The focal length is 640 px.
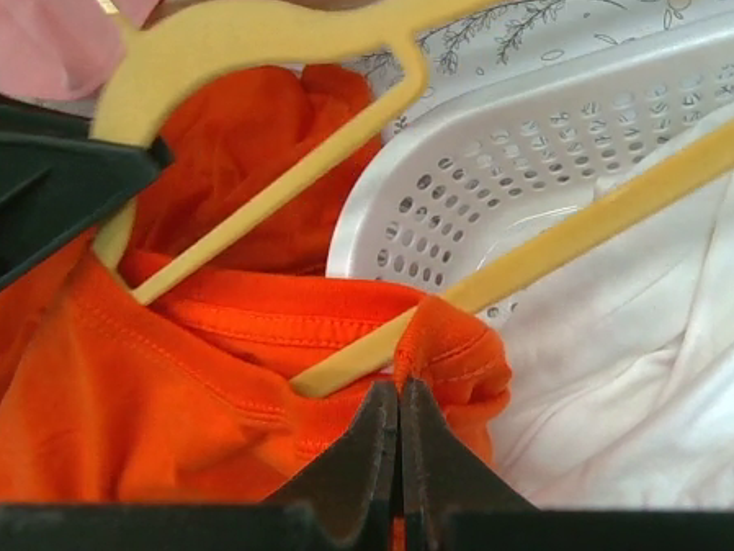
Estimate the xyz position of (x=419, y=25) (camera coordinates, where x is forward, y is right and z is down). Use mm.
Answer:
(186, 15, -71)

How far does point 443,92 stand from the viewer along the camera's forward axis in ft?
1.11

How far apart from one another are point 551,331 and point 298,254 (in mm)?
137

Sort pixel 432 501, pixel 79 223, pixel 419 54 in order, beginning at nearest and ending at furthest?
pixel 432 501
pixel 419 54
pixel 79 223

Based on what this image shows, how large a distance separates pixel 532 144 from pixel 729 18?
80 millimetres

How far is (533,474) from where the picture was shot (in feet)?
0.80

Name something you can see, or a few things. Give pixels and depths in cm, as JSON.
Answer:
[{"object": "collar", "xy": [277, 300], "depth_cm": 24.5}]

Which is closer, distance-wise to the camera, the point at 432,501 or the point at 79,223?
the point at 432,501

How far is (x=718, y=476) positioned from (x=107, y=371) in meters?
0.24

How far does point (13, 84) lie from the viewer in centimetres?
40.3

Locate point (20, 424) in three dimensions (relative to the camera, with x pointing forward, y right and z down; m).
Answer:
(0.289, -0.153, 0.066)

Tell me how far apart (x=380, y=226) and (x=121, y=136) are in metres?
0.10

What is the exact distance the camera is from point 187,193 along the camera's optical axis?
0.38m

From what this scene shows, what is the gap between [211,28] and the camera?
0.684 feet

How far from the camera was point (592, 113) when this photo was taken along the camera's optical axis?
24.2 centimetres

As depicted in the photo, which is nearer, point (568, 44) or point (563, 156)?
point (563, 156)

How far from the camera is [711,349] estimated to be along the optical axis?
225mm

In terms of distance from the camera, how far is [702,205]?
0.24m
